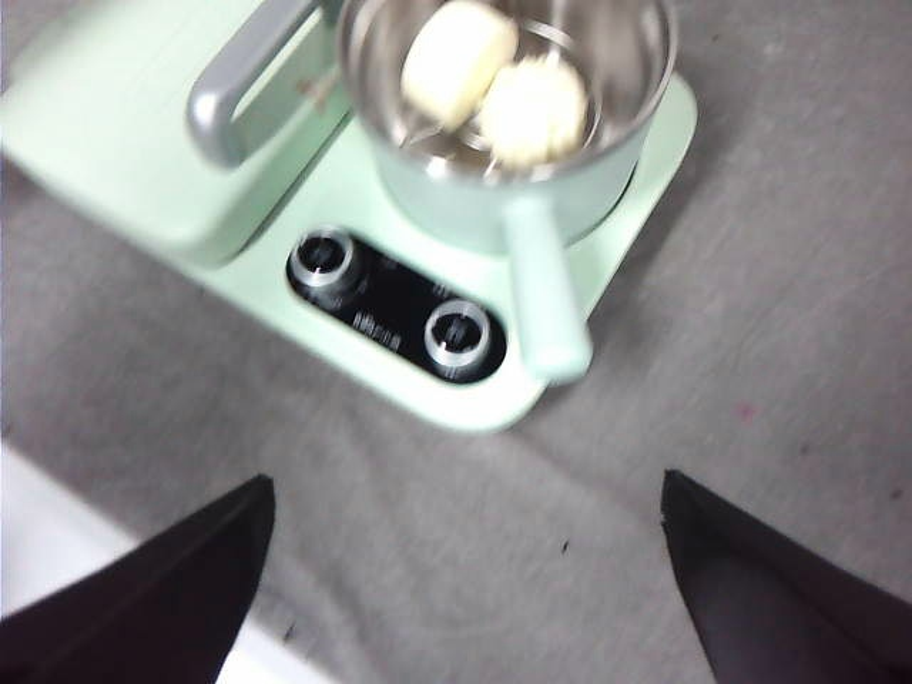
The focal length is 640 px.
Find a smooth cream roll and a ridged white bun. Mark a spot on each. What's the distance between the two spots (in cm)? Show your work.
Smooth cream roll: at (456, 60), depth: about 31.0 cm
Ridged white bun: at (535, 113), depth: about 30.8 cm
Offset in the image plane: about 4.6 cm
Depth offset = 31.0 - 30.8 = 0.2 cm
Distance = sqrt(offset in the image plane^2 + depth offset^2) = sqrt(4.6^2 + 0.2^2) = 4.6 cm
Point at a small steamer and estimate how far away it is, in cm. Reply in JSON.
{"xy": [485, 200], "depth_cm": 29.2}
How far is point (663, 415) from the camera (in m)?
0.381
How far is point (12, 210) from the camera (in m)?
0.442
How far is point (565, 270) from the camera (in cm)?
28.9
